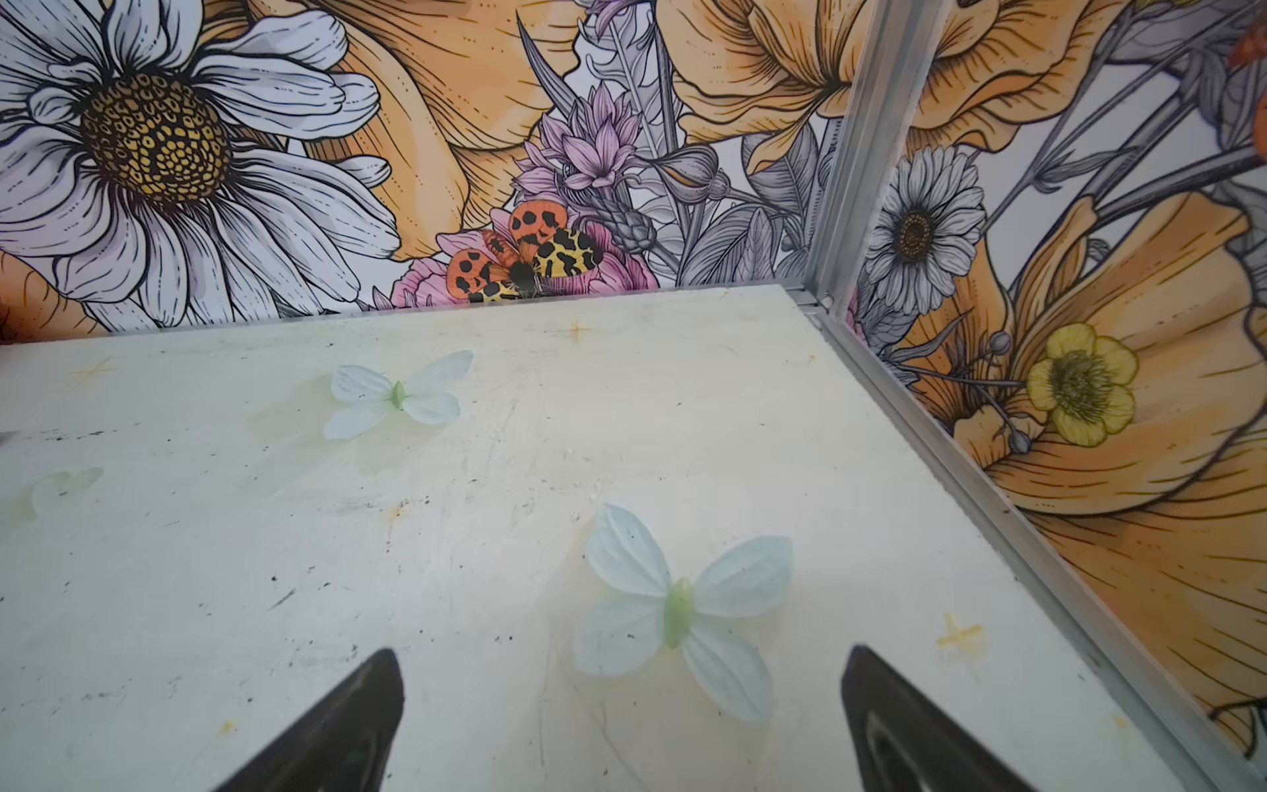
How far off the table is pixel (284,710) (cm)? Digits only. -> 0.0
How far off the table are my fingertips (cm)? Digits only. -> 9.9
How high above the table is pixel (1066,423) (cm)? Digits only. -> 1.8
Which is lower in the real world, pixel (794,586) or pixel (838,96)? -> pixel (794,586)
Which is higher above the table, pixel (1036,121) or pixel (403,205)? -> pixel (1036,121)
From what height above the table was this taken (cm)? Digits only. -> 20.0
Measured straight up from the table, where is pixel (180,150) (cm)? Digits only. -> 12.0
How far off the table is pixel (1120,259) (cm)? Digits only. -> 10.0
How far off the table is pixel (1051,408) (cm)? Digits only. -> 1.9
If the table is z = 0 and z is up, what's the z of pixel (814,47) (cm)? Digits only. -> 16.8
